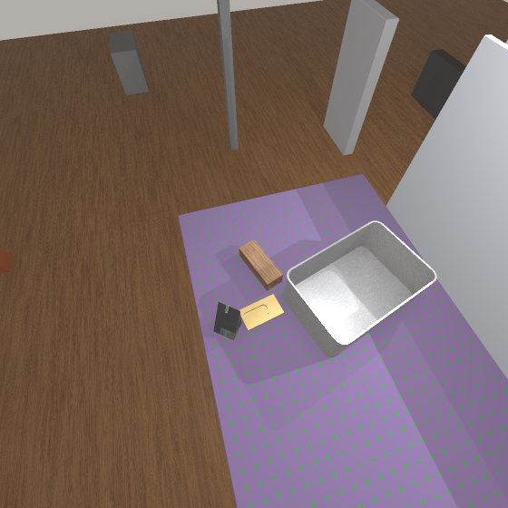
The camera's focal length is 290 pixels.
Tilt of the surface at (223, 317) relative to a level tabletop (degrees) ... 61
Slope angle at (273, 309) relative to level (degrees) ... 0
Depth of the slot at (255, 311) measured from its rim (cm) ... 0.6
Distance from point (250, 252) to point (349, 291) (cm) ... 31.6
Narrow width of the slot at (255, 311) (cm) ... 2.1
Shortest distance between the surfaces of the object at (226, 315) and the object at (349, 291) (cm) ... 14.0
